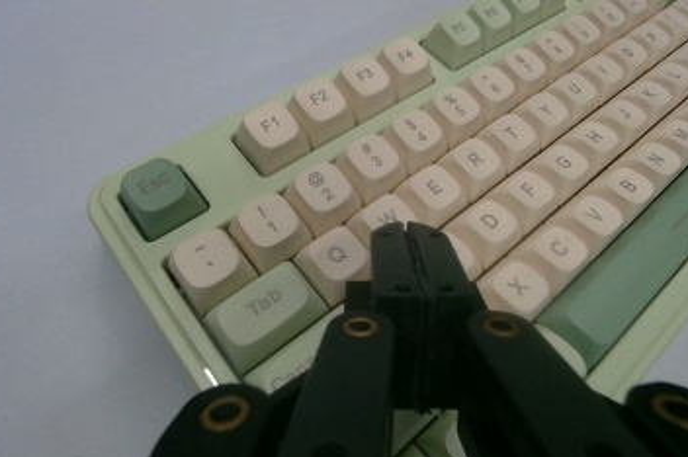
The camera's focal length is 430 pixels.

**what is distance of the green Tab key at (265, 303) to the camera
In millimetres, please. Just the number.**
107

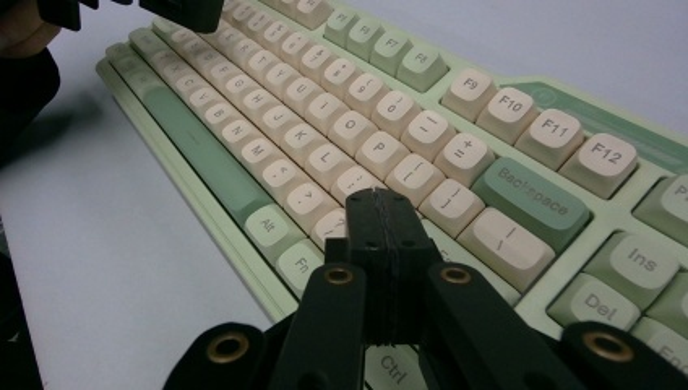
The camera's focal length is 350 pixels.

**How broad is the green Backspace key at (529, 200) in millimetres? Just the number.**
18

